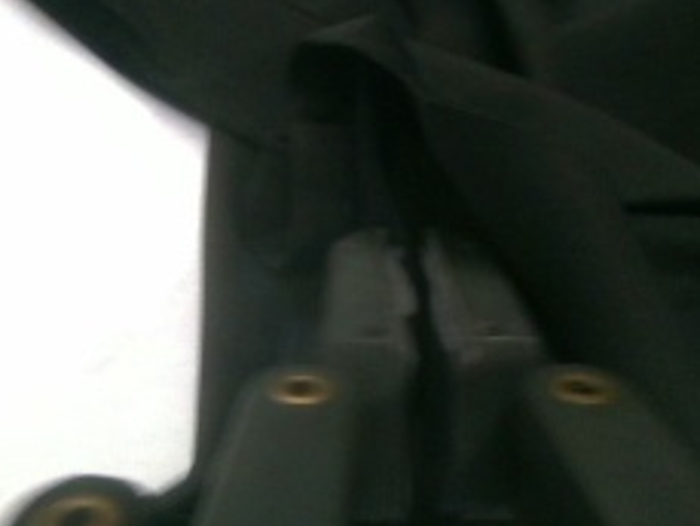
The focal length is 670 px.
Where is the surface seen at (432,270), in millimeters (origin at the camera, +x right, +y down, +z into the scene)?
(11, 1, 92)

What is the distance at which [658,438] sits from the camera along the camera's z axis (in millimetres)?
61

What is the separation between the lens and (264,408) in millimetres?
66

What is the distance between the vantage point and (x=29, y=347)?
0.345ft

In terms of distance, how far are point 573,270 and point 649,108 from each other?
68mm

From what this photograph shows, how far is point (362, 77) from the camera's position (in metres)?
0.120

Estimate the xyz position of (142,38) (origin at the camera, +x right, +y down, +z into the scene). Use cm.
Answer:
(-3.7, -4.0, 11.7)

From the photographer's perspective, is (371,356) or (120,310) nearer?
(371,356)

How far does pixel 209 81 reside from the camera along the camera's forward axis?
11.9cm

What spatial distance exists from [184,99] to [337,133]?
2.7cm

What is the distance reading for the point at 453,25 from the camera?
16.1 centimetres

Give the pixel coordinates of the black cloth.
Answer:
(548, 62)

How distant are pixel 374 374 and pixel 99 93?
3.23 inches

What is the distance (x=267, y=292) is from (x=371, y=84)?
4.4 cm

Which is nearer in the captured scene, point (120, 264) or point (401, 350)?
point (401, 350)

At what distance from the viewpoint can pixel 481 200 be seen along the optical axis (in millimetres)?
104

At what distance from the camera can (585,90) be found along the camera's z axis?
147 mm

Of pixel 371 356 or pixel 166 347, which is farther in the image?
pixel 166 347
